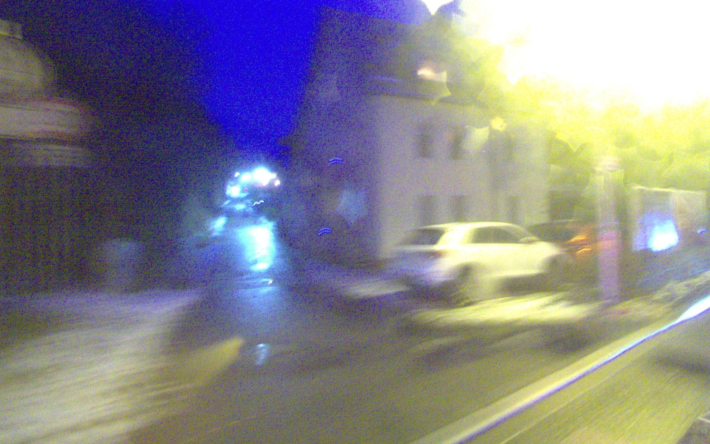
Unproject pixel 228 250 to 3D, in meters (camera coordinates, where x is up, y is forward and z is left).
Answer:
(-1.60, 25.74, 7.45)

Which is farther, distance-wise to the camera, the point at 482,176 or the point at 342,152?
the point at 342,152

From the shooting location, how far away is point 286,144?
92.0 feet

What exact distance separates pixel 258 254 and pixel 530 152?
1483 centimetres

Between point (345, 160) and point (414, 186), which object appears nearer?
point (414, 186)

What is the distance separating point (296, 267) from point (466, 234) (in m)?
11.5

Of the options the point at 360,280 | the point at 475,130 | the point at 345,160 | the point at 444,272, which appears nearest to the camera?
the point at 444,272

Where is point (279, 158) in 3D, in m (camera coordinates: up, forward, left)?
(10.38, 73.04, 12.85)

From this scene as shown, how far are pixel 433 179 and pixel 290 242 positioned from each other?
13579mm

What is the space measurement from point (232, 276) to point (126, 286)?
4.81m

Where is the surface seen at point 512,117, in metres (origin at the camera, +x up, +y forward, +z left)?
(4.67, 19.53, -7.30)

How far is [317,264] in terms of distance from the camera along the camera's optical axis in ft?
61.5

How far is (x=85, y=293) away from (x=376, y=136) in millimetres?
10874

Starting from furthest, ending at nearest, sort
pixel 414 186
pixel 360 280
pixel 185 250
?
pixel 185 250, pixel 414 186, pixel 360 280

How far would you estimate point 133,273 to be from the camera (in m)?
14.1

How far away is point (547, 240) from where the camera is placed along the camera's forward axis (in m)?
9.37

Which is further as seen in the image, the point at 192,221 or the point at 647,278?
the point at 192,221

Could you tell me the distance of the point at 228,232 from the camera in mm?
36433

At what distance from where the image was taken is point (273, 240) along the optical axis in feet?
98.8

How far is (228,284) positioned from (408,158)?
26.9 ft

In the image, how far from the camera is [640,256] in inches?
303

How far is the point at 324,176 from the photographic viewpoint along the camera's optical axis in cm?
2226

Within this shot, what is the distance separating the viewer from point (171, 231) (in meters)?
25.0
